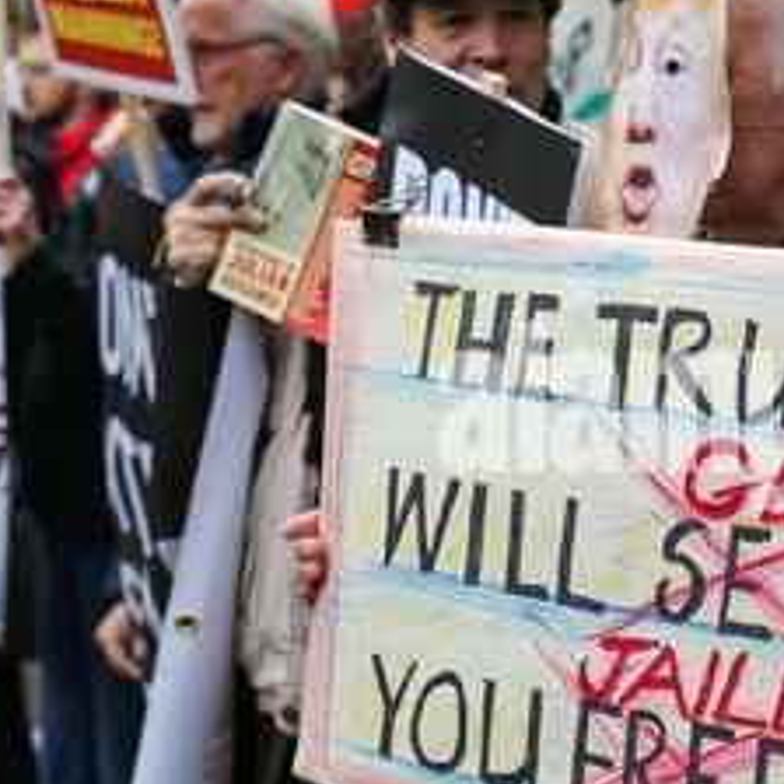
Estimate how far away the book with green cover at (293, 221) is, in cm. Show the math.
Endpoints: (340, 120), (264, 318)
Real size ≈ 29.8 cm
Size in pixels = sqrt((340 - 264)^2 + (318 - 120)^2) = 212 px
Focal length ≈ 3300 px
Depth = focal length * real size / size in pixels = 3300 * 29.8 / 212 = 463.9 cm
